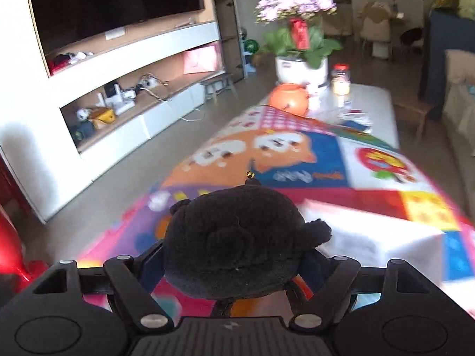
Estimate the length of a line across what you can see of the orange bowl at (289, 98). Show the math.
Physical span ~ 14.2 cm
Edge pixels: (270, 93), (309, 102)
Apparent span = sqrt((309 - 270)**2 + (102 - 93)**2) = 40 px
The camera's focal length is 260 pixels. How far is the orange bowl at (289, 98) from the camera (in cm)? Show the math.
Depth = focal length * physical span / apparent span = 260 * 14.2 / 40 = 92.3 cm
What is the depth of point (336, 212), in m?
0.314
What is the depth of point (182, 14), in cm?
196.9
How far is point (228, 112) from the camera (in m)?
2.110
